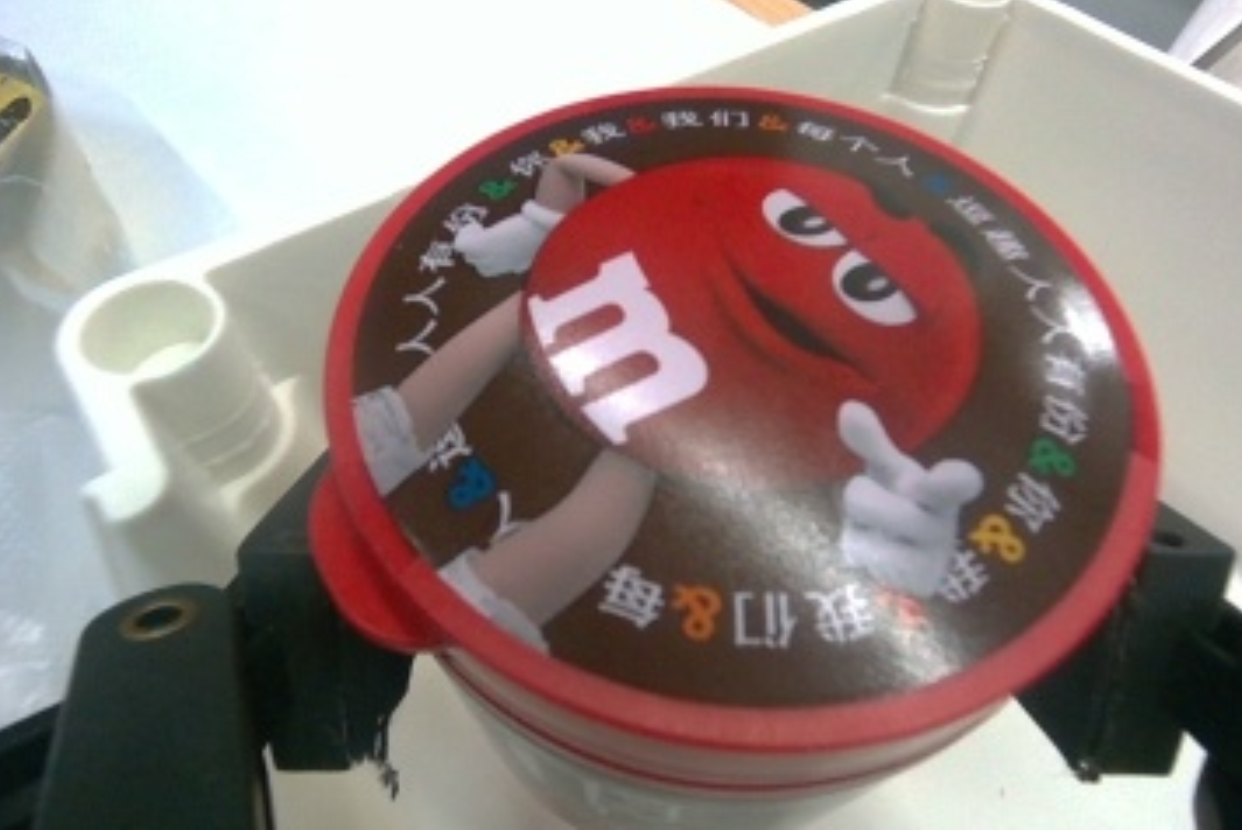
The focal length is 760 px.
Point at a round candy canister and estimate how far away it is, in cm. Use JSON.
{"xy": [739, 488], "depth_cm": 6.1}
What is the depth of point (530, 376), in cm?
6.7
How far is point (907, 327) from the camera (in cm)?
7.1
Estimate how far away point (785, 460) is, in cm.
6.3
